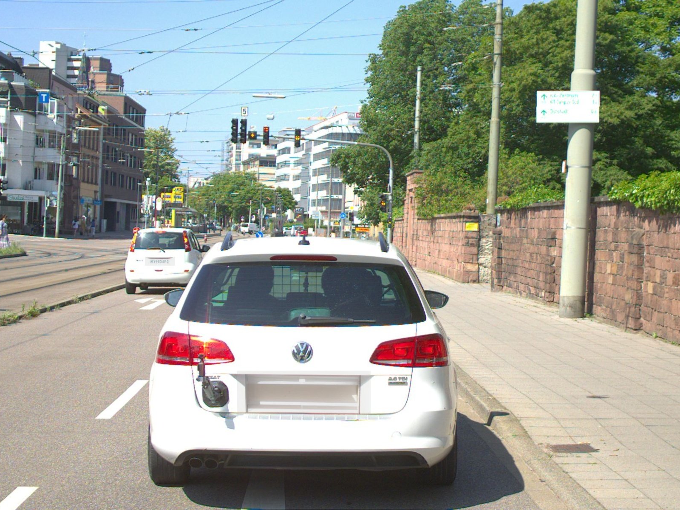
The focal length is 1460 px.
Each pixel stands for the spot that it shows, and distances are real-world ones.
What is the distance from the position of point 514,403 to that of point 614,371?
317 centimetres

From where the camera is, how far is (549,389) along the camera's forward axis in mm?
12957

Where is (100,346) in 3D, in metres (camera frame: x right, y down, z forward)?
(-2.96, 1.12, 17.92)

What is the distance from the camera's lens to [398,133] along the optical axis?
7536 centimetres

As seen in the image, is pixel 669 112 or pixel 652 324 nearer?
pixel 652 324

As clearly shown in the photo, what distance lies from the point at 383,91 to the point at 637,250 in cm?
5958

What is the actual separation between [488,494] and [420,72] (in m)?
68.9

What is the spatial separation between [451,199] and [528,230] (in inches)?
634

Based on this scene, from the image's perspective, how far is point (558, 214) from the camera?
94.9ft

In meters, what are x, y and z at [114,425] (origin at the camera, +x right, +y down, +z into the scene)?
(-1.72, 1.29, 11.08)

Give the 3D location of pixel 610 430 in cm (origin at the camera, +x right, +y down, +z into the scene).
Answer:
(197, 127, 1063)

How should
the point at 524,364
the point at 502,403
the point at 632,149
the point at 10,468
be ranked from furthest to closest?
the point at 632,149, the point at 524,364, the point at 502,403, the point at 10,468

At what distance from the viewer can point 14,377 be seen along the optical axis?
14.1 meters

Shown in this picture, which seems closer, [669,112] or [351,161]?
[669,112]

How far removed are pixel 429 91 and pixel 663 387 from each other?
2387 inches

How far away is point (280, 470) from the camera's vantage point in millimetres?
6966

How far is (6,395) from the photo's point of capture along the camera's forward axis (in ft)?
42.0

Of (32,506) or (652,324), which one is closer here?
(32,506)

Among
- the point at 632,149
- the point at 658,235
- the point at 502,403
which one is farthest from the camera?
the point at 632,149

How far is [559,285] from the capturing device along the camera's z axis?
27964 mm

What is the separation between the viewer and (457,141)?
70.6 metres

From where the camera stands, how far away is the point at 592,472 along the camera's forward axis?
8.82m

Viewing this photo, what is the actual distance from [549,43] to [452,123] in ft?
49.1
